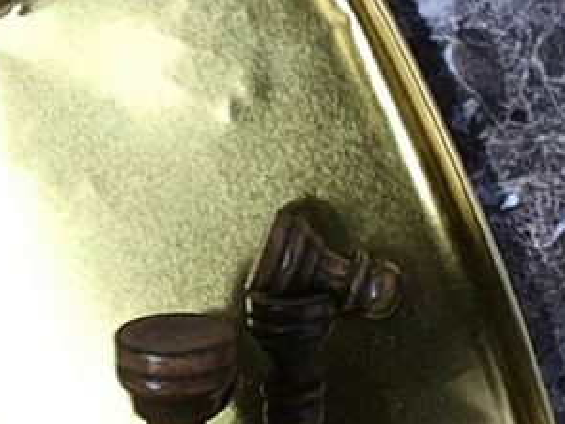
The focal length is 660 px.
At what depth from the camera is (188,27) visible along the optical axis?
0.123m

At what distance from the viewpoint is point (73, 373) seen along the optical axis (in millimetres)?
129

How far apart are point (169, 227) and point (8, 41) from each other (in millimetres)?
51

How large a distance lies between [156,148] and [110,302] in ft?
0.105

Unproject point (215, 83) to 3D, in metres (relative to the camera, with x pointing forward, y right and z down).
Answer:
(0.124, -0.013, -0.025)

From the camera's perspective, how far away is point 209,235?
0.414 ft

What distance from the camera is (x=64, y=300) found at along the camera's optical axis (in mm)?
128

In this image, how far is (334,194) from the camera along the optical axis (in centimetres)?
12.5

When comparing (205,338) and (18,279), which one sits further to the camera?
(18,279)

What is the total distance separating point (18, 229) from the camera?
0.127 meters

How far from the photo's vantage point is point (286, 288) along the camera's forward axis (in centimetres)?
11.4

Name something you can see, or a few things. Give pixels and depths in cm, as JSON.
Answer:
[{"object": "gold tray", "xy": [0, 171], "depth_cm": 12.6}]

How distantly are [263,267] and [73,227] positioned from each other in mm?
40

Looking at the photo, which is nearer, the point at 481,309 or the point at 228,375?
the point at 228,375

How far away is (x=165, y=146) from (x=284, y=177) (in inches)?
0.93

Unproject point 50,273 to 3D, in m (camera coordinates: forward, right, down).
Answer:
(0.127, -0.047, 0.013)

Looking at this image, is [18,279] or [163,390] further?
[18,279]

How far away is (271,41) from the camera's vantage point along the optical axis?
123 mm
